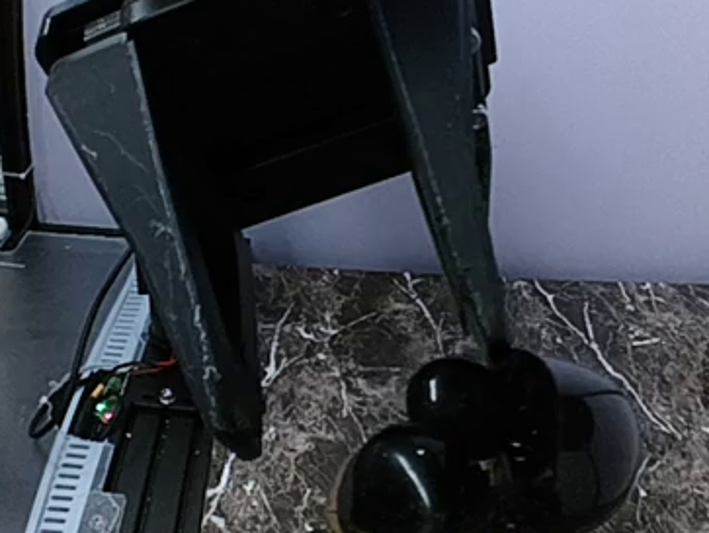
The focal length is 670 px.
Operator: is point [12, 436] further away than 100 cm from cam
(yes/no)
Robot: no
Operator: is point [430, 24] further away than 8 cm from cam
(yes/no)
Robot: yes
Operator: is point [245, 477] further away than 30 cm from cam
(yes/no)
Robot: yes
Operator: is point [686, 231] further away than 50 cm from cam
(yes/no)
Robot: yes
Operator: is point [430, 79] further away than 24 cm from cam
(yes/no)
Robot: no
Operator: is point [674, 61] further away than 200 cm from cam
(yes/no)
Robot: no
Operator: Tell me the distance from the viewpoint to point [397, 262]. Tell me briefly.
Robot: 83.8 cm from the camera.
